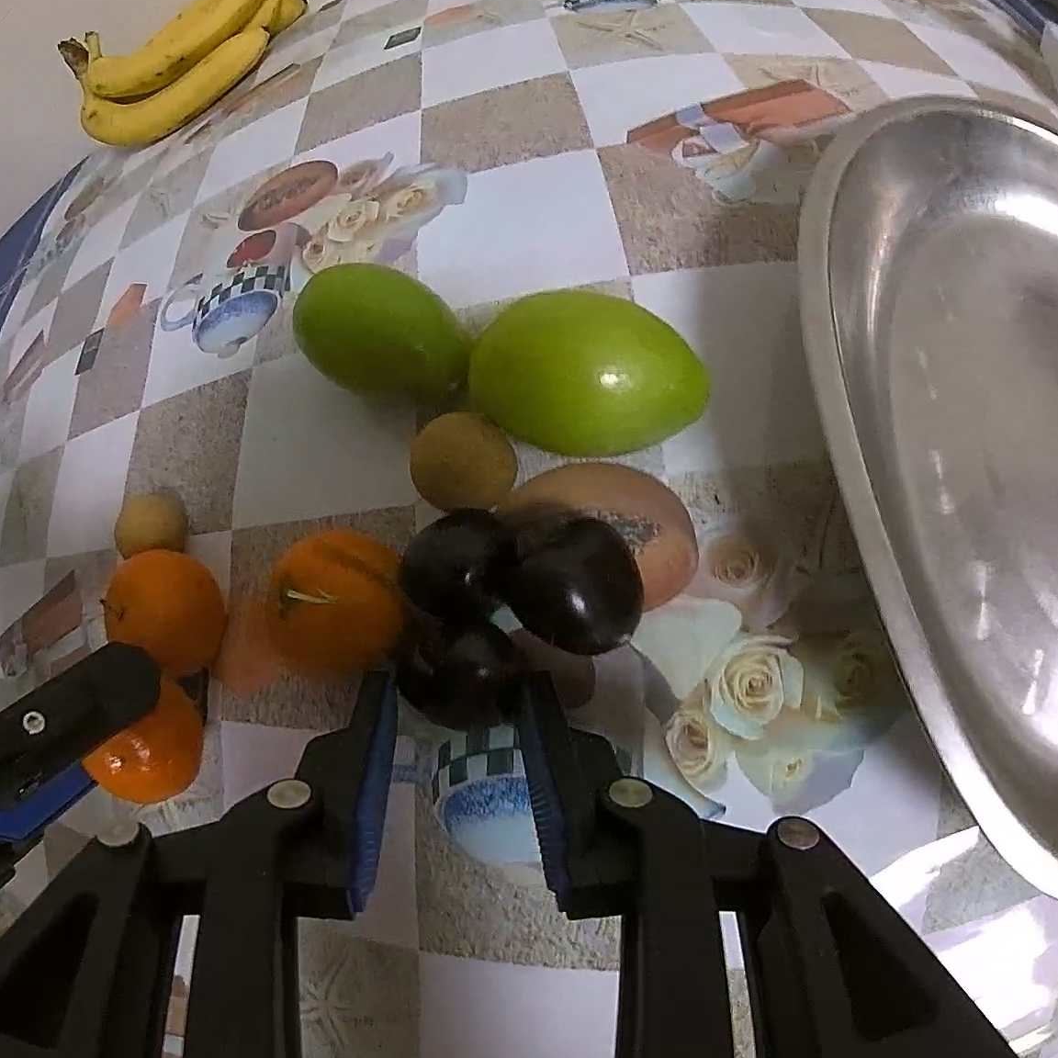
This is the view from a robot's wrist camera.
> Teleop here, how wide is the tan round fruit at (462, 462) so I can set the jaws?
2.5 centimetres
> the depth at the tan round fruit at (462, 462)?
12.5 centimetres
